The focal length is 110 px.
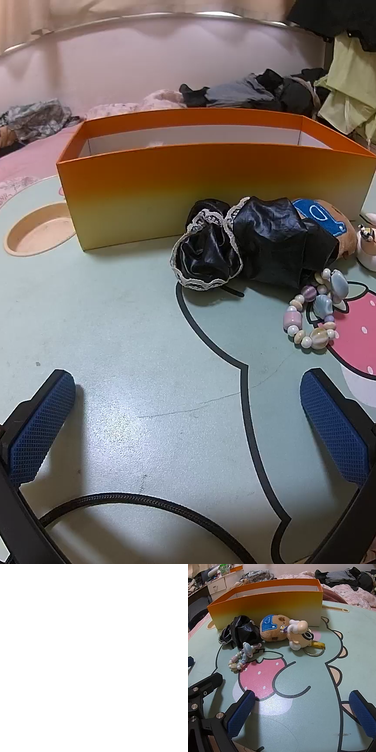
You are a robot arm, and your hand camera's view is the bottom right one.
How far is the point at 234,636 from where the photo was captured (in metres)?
0.147

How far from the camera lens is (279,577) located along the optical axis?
3.375 ft

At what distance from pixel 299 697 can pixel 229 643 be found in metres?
0.158

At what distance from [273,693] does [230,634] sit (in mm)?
118

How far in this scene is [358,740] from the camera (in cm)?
6.6

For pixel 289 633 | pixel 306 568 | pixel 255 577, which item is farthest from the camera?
pixel 255 577

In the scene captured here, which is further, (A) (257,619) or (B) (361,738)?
(A) (257,619)

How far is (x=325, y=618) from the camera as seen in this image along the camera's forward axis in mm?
205

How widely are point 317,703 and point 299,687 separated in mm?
27

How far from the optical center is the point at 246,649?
0.137 metres

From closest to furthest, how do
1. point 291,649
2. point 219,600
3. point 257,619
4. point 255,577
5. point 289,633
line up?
point 289,633 → point 291,649 → point 257,619 → point 219,600 → point 255,577

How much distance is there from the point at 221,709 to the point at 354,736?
0.150 m

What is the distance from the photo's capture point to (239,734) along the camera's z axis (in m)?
0.091

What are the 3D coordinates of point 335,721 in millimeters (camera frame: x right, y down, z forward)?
(50, 62, 87)

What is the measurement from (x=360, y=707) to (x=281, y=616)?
0.159 m

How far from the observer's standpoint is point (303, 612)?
0.558ft

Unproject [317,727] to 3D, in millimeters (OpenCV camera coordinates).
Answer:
(31, 66, 87)

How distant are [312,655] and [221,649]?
157mm

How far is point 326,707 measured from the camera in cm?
9.8

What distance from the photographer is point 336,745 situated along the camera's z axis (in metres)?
0.070

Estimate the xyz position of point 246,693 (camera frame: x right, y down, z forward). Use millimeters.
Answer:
(-36, 34, 103)

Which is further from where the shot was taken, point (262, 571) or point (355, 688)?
point (262, 571)

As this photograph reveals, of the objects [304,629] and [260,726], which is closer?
[260,726]
